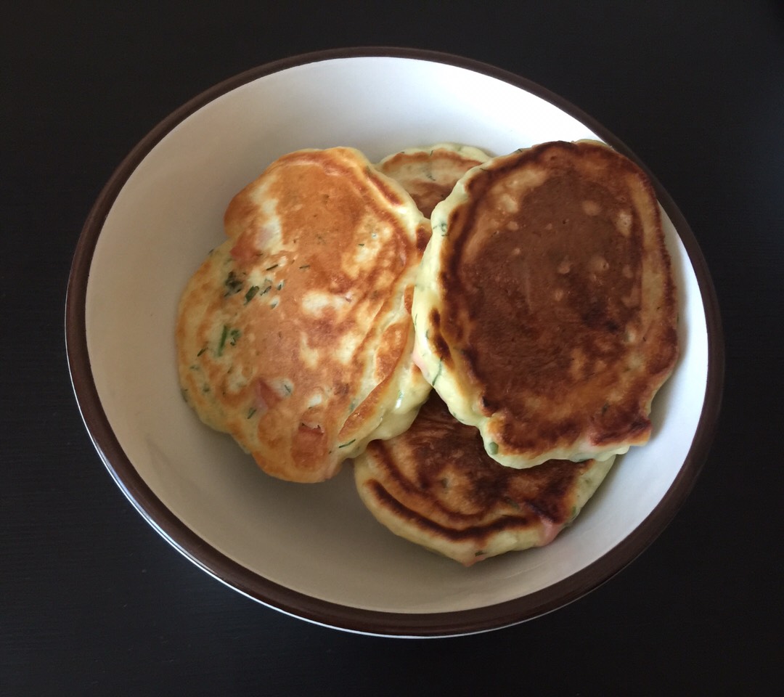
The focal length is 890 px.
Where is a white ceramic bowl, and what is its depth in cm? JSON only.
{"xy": [330, 519], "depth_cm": 28.3}
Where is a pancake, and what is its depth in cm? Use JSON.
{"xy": [308, 315], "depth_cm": 28.6}
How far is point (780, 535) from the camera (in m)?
0.30
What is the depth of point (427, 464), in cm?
27.7
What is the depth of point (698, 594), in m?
0.29
